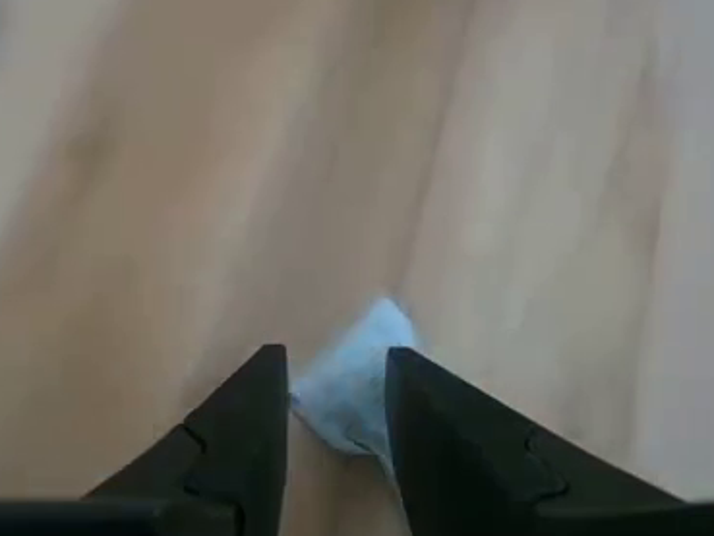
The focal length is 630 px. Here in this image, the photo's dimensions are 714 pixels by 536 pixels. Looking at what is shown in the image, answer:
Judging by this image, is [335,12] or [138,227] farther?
[335,12]

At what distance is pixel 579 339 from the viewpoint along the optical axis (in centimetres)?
13.9

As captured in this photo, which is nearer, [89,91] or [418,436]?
[418,436]

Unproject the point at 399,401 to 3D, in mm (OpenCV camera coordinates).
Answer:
(6, 20, 96)

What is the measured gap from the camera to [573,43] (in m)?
0.162

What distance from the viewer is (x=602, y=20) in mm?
167

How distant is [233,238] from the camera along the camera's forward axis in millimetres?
126

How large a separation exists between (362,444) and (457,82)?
8.5cm

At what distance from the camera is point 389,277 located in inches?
5.21

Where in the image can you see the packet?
[349,393]

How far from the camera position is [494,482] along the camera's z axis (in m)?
0.067

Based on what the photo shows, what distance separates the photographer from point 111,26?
0.132 metres

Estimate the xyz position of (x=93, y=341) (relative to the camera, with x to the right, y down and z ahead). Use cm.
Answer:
(-4.9, 1.4, 11.3)

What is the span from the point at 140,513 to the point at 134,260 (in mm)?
92

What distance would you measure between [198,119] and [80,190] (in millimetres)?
29

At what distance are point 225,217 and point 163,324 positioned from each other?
2.5 centimetres

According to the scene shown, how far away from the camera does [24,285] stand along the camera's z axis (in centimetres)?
11.3

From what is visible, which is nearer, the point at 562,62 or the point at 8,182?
the point at 8,182
